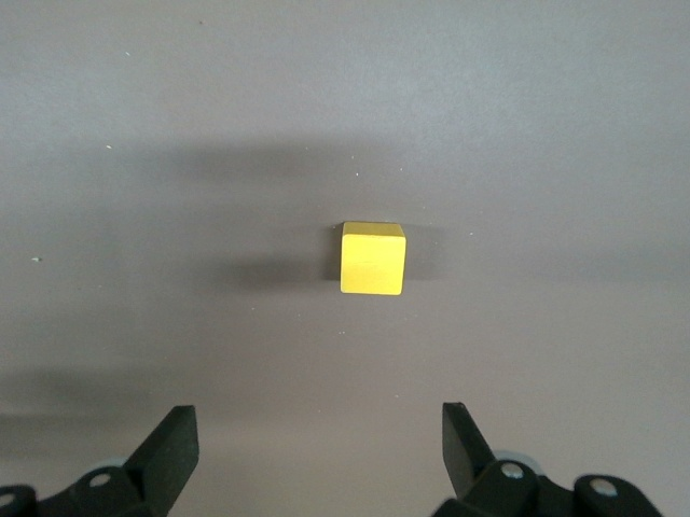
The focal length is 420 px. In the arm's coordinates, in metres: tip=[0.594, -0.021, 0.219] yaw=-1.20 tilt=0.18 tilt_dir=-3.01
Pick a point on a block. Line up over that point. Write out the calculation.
Block: pixel (373, 259)
Where the gripper would land: (341, 269)
Gap right in the picture ~ 0.026 m
Gap up in the picture ~ 0.008 m
Picture right, in the arm's axes = (cos(yaw), sin(yaw)) = (cos(-1.20), sin(-1.20)) = (0.362, -0.932)
Picture up, in the arm's axes = (-sin(yaw), cos(yaw)) = (0.932, 0.362)
Move = gap right * picture right + gap up * picture up = 0.026 * (0.362, -0.932) + 0.008 * (0.932, 0.362) = (0.017, -0.021) m
New position = tip + move = (0.594, -0.021) + (0.017, -0.021) = (0.611, -0.042) m
Distance to move = sqrt(0.017**2 + (-0.021)**2) = 0.027 m
Lined up to begin with (within 0.02 m)? 0.027 >= 0.02, so no
